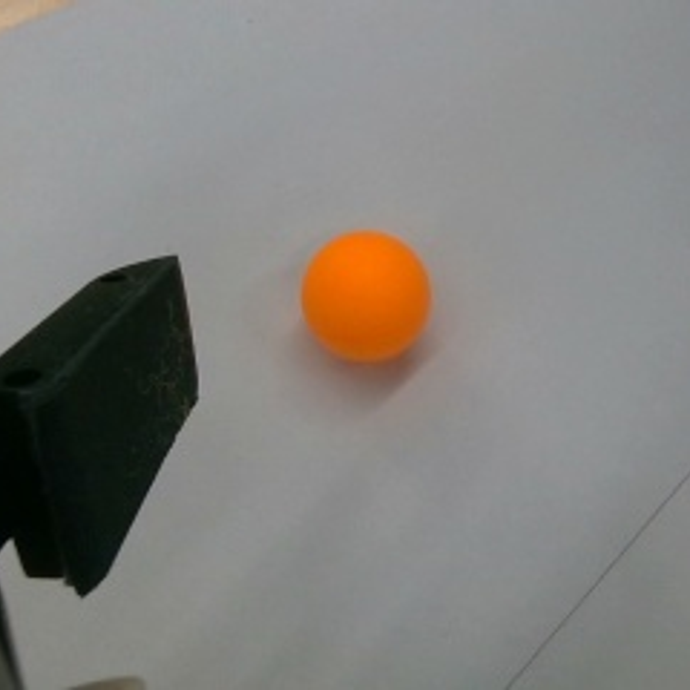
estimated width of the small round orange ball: 0.039 meters
